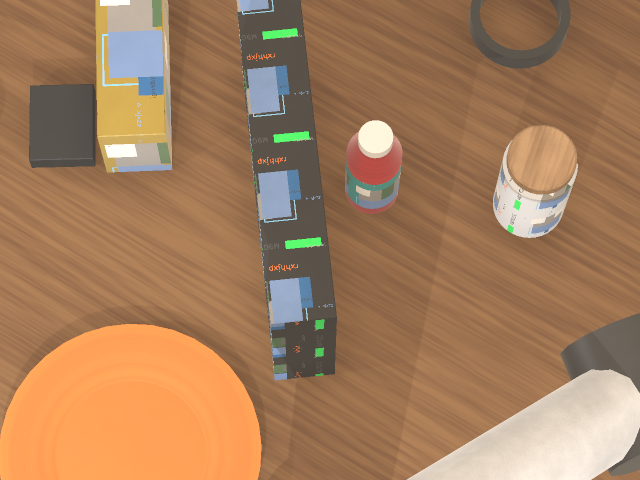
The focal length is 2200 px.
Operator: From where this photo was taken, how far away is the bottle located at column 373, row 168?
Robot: 1.91 meters
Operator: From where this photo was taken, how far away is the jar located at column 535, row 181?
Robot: 1.88 meters
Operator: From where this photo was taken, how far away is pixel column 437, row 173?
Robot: 2.03 meters
